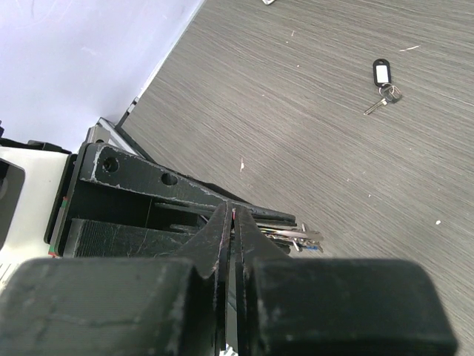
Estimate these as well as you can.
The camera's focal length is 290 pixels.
Prompt: If you covered the half of the photo that doesn't show the key near (390, 93), which half would stay visible, left or right?
Response: right

Prompt: After mirroring the image left-to-right, on which side of the gripper, left or right, would the black tag near (382, 76) sit?
Response: left

Prompt: Suppose someone pokes the black tag near (382, 76) so it slides left in the picture; does it go toward the centre or away from the centre of the frame?
Response: toward the centre

